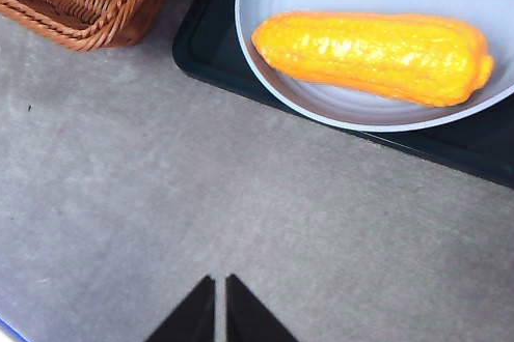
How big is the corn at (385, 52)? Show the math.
Real size ≈ 13.4 cm
Endpoints: (255, 31), (492, 70)
Apparent size = √((492 - 255)² + (70 - 31)²) = 240 px
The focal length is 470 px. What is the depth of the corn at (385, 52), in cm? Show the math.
Depth = focal length · real size / apparent size = 470 · 13.4 / 240 = 26.2 cm
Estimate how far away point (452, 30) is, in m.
0.238
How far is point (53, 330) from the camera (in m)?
0.337
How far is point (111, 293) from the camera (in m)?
0.327
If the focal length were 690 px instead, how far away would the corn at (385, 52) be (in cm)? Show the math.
Depth = focal length · real size / apparent size = 690 · 13.4 / 240 = 38.5 cm
